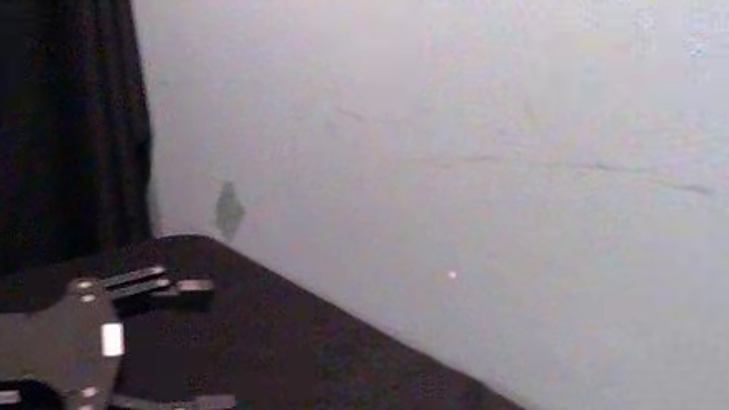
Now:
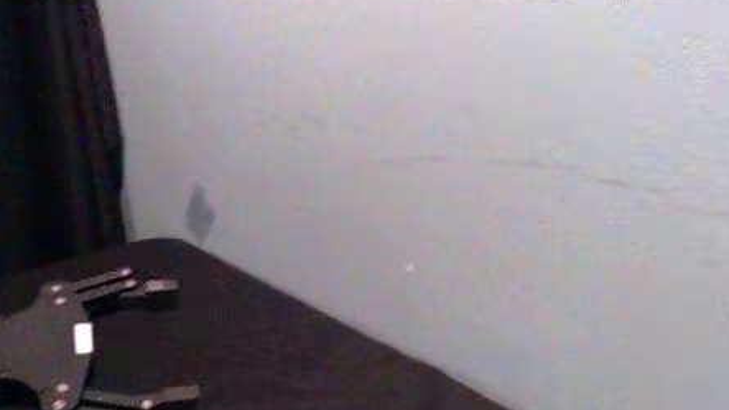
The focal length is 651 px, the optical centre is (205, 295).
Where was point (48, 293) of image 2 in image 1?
[76, 290]
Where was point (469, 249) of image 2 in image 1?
[519, 255]
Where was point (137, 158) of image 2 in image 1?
[165, 153]
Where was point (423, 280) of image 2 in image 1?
[466, 287]
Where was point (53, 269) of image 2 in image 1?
[79, 264]
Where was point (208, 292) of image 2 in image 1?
[235, 292]
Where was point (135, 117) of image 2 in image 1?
[164, 111]
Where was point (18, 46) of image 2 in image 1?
[47, 37]
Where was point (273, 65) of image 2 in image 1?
[312, 57]
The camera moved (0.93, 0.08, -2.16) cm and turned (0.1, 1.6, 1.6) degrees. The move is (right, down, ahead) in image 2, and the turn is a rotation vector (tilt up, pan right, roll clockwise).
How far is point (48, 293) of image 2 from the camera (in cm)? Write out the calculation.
Same point in image 1: (76, 290)
Lens distortion: small
Without the rotation = (76, 290) rotated by (-0.1, -1.6, -1.6) degrees = (57, 295)
Parallax in x = 57 - 48 = 9 px, too small to triangulate
Estimated depth ~ 36.0 cm
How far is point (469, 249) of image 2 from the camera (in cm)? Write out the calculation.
Same point in image 1: (519, 255)
Lens distortion: small
Without the rotation = (519, 255) rotated by (-0.1, -1.6, -1.6) degrees = (496, 248)
Parallax in x = 496 - 469 = 27 px
Pixels from centre = 496 - 205 = 291 px
Depth = (focal length * move right - pixels from centre * move ahead) / parallax = (651 * 0.93 - 291 * (-2.16)) / 27 = (605.43 - (-628.56)) / 27 = 1233.99 / 27 = 45.7 cm
